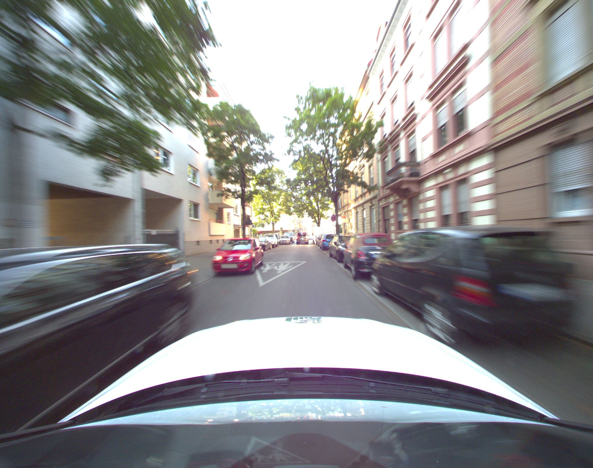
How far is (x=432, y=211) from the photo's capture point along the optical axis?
11.1m

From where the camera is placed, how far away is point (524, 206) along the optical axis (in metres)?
6.59

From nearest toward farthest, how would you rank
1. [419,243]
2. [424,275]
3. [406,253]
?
[424,275], [419,243], [406,253]

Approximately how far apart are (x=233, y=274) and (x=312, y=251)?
12.4 m

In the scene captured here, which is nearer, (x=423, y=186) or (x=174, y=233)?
(x=423, y=186)

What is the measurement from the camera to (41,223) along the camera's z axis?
708cm

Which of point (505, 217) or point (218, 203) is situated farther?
point (218, 203)

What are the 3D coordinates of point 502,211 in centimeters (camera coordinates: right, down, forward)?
(665, -69, 732)

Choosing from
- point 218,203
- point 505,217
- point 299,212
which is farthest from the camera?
point 299,212

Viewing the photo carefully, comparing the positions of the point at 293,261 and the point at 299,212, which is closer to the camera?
the point at 293,261

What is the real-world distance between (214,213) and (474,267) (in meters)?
22.7

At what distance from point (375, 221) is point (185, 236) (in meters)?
15.4

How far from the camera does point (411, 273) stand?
144 inches

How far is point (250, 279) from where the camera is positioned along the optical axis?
25.9 feet

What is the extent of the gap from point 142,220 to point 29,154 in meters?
8.08

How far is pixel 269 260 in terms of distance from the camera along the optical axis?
528 inches

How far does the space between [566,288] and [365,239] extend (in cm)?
493

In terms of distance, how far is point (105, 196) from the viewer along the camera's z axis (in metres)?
10.8

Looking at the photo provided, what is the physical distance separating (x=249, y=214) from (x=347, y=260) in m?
25.3

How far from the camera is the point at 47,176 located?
729cm

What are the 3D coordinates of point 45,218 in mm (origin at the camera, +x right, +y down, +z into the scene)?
(-8299, -443, 7228)

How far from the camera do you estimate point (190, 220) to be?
648 inches

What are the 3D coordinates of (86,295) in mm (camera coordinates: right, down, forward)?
(-1954, 569, 2021)
